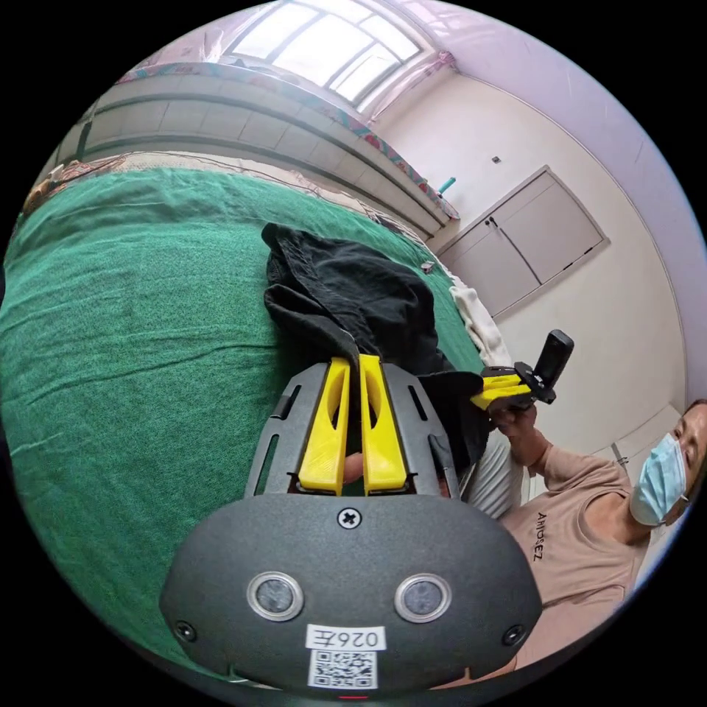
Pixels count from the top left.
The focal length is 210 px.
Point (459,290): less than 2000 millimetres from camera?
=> Yes.
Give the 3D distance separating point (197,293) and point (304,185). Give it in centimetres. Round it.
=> 52 centimetres.
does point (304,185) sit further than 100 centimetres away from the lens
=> No.
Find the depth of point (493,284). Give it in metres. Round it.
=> 1.89 metres.
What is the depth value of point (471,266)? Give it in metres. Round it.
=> 1.98 metres.
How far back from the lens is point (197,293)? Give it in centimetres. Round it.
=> 16 centimetres.
